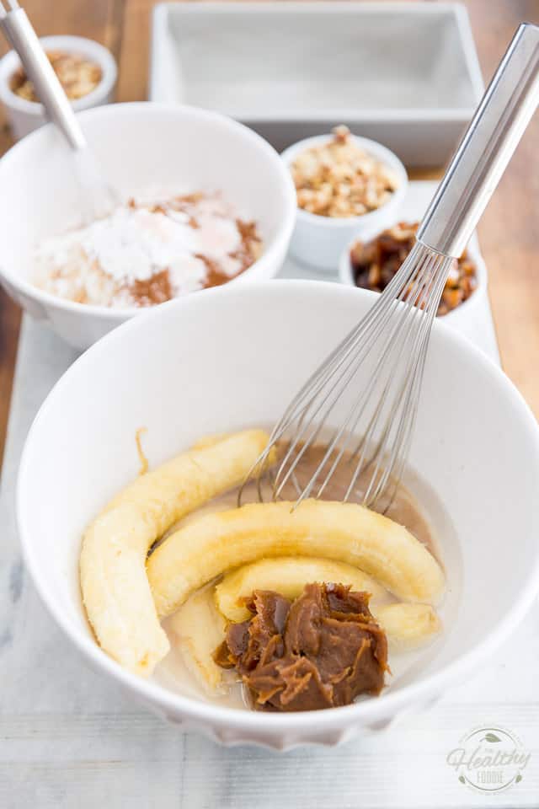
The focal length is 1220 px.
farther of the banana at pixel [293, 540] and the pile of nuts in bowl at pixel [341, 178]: The pile of nuts in bowl.
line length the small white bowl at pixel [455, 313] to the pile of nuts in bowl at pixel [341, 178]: 14.1 cm.
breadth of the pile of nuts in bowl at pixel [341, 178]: 7.4 cm.
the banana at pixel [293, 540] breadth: 2.7 cm.
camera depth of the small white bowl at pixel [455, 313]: 75.6 cm.
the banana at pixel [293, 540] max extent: 14.2 cm.
